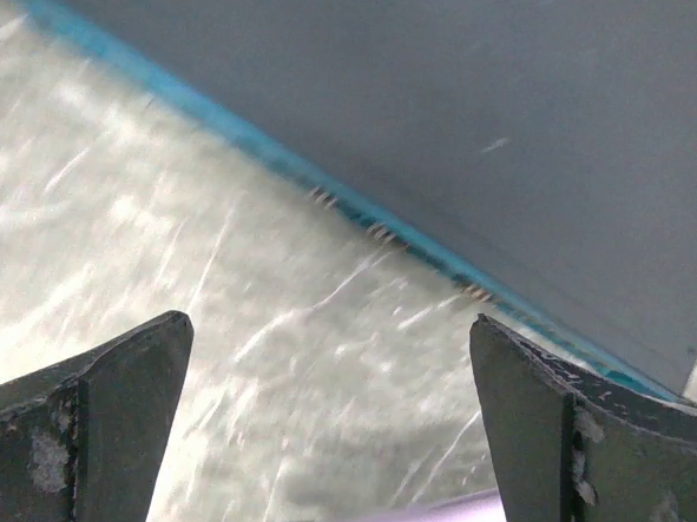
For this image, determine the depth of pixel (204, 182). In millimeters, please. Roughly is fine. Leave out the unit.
298
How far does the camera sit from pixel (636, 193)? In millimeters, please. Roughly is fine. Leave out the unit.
318
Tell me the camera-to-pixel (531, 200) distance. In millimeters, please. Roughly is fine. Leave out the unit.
300
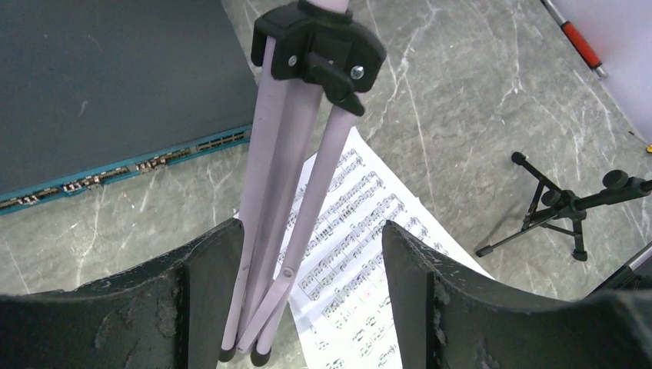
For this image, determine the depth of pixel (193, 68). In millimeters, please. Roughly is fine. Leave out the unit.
391
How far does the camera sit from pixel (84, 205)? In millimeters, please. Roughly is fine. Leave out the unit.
360
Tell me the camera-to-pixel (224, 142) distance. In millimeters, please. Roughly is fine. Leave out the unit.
401
